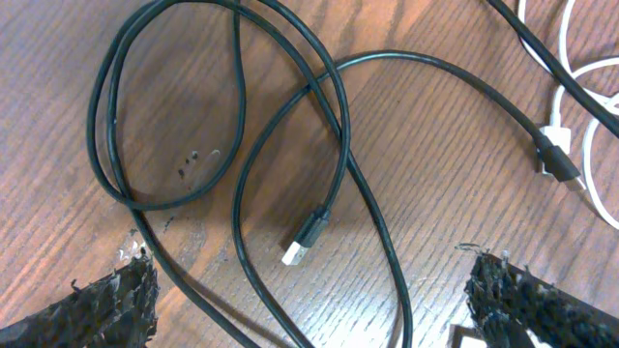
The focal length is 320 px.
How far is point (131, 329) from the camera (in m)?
0.086
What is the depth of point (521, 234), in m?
0.166
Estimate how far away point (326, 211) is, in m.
0.163
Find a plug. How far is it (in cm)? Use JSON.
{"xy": [316, 221], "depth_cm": 16.1}
